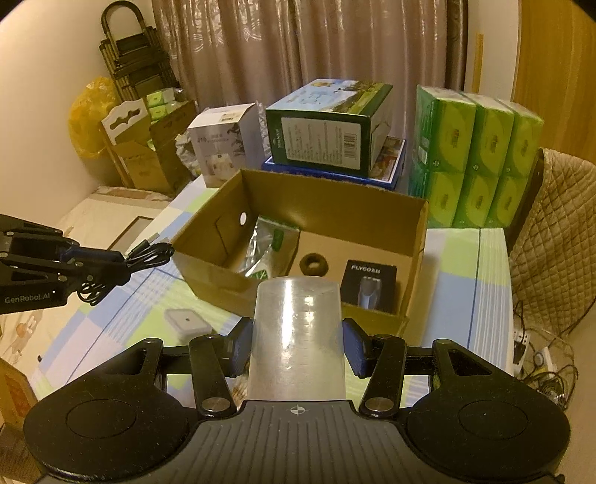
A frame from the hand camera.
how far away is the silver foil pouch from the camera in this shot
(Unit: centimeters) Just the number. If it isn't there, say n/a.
47.0
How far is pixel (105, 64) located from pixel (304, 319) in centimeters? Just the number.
199.8
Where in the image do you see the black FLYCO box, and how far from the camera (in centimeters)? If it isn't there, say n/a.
(369, 285), 38.9 centimetres
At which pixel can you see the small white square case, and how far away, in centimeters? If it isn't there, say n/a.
(186, 324), 37.4 centimetres
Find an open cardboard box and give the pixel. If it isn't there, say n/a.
(209, 277)
